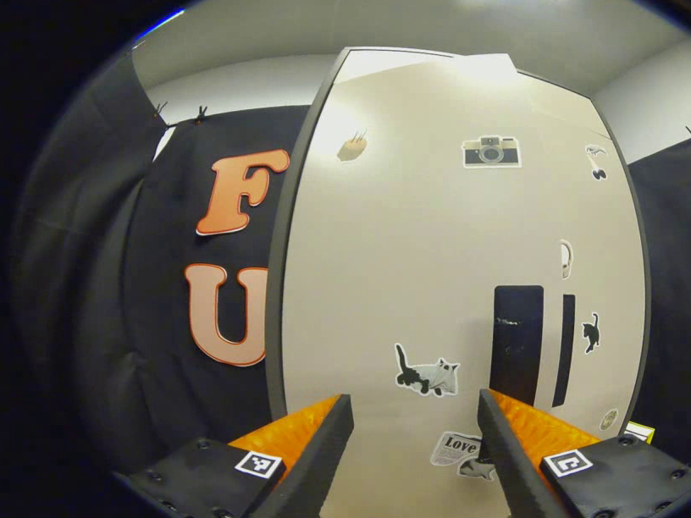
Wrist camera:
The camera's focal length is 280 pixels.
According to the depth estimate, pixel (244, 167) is 93 cm from the camera.
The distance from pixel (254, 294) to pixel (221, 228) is 28 cm.
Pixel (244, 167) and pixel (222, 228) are 27 cm apart.
